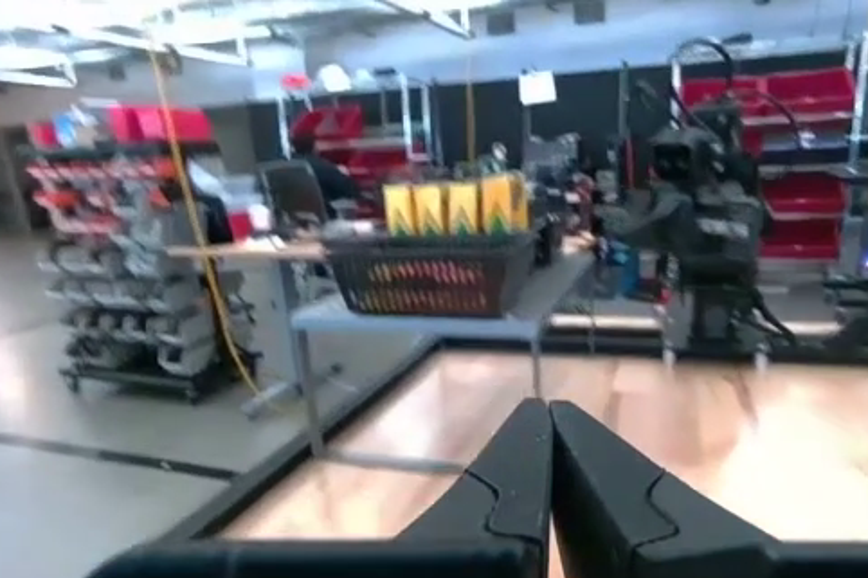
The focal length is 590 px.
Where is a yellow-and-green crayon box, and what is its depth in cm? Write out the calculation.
Pixel: (429, 191)
Opposite edges: (430, 184), (430, 234)
Span in pixels = 234 − 184 = 50 px
True span ≈ 4.7 cm
Depth = focal length × true span ÷ span in pixels = 590 × 4.7 ÷ 50 = 55.5 cm
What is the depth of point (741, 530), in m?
0.061
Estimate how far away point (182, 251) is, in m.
2.437
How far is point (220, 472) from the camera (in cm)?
215.4
